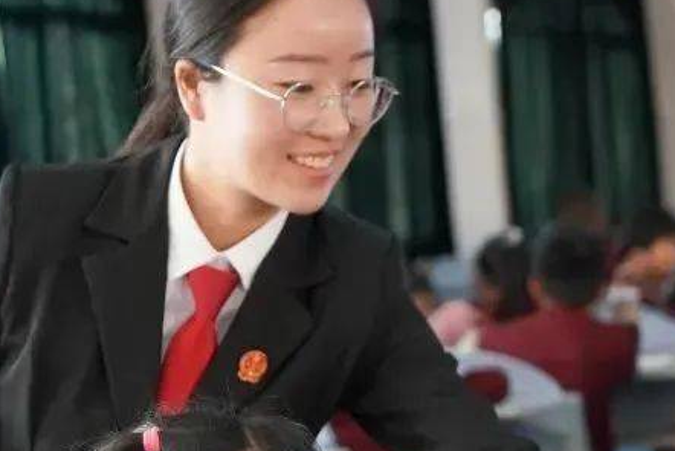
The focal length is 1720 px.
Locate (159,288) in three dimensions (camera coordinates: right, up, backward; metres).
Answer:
(-0.17, -0.06, -1.69)

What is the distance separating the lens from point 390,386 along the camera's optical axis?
1790mm

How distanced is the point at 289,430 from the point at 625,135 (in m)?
9.55

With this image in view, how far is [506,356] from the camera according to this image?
4484 millimetres

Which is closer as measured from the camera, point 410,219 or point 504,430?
point 504,430

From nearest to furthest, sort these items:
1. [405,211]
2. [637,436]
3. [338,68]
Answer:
1. [338,68]
2. [637,436]
3. [405,211]

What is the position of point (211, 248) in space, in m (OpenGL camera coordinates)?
(-0.12, -0.02, -1.72)

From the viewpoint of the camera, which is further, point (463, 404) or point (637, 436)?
point (637, 436)

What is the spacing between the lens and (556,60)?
10.3 meters

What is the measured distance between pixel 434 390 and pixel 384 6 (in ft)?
1.30

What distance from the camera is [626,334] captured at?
4.66m

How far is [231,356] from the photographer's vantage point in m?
1.70

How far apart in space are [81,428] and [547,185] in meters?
8.57

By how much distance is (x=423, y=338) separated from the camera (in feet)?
5.91

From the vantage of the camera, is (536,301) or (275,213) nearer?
(275,213)

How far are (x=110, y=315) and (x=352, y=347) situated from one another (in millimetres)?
247

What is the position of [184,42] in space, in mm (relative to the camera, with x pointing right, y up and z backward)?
(-146, 175, -1655)

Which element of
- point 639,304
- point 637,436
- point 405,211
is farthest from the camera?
point 405,211

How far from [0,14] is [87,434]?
5830 millimetres

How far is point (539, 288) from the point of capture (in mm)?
4903

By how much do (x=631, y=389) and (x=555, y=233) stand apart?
1.79 ft

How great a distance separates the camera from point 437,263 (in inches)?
353

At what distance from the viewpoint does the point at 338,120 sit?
1.58 metres
